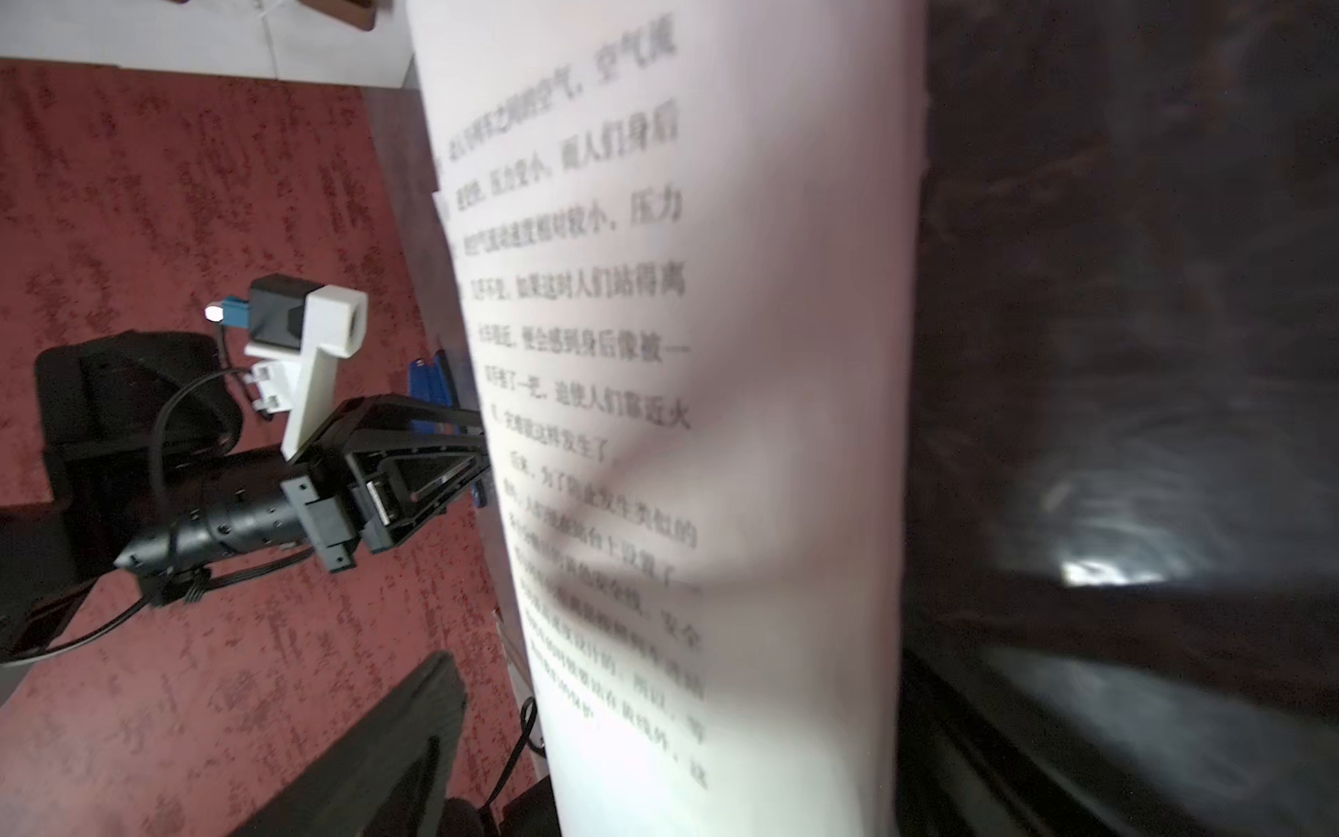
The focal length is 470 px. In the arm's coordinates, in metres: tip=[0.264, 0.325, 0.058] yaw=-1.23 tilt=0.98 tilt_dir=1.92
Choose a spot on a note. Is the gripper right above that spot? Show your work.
Note: pixel (676, 152)
Where the gripper would land: (821, 576)
Gap right in the image: about 0.003 m
Gap up in the image: about 0.089 m
Image right, in the arm's axes = (cos(yaw), sin(yaw)) = (cos(-1.23), sin(-1.23)) = (0.334, -0.942)
Image up, in the arm's axes = (-sin(yaw), cos(yaw)) = (0.942, 0.334)
Move = gap right * image right + gap up * image up = 0.003 * (0.334, -0.942) + 0.089 * (0.942, 0.334) = (0.085, 0.027) m
Target = tip + move = (0.264, 0.325) + (0.085, 0.027) = (0.349, 0.352) m
Distance to move = sqrt(0.085^2 + 0.027^2) = 0.089 m
Lined up (within 0.02 m)? 0.089 >= 0.02, so no
